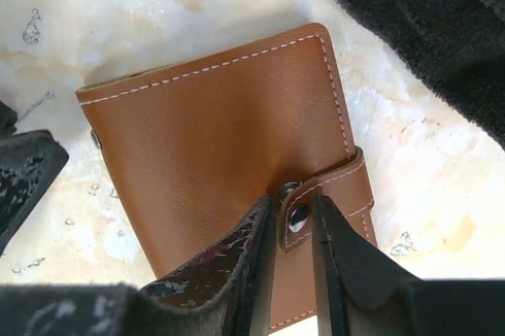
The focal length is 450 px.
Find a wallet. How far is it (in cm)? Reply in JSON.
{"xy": [223, 127], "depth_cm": 13.9}
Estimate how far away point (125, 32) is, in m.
0.137
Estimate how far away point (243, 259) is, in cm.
9.0
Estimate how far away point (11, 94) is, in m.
0.136
